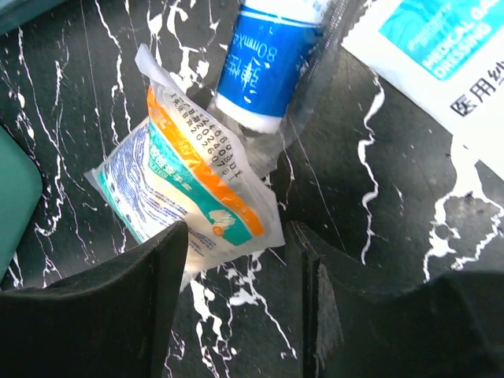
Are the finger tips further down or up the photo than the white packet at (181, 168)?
down
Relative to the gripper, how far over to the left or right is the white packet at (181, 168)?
2.1 centimeters to the left
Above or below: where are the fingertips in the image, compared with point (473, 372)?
above
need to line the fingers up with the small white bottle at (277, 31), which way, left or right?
right
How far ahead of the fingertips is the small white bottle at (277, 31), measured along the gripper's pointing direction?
2.8 centimeters
